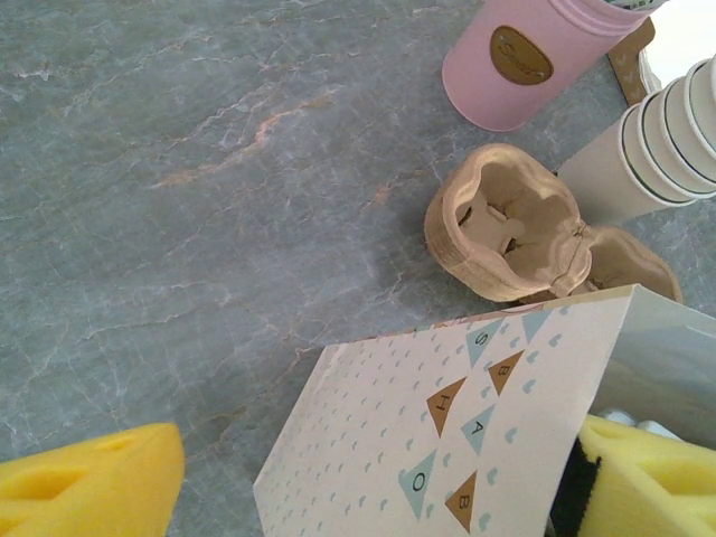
Q1. how far is the pink cup at column 523, row 50 off the gripper line vertically in the hand cam
[cm] A rough figure will do. Number only. Positive means down.
A1. -8

Q2. How far ahead, along the approach direction, is the pink cup at column 523, row 50 from the gripper fingers, in cm? A rough figure will do. Number only.
A2. 32

Q3. You're trying to reach the pink cup at column 523, row 50. Move left or right?
A3. right

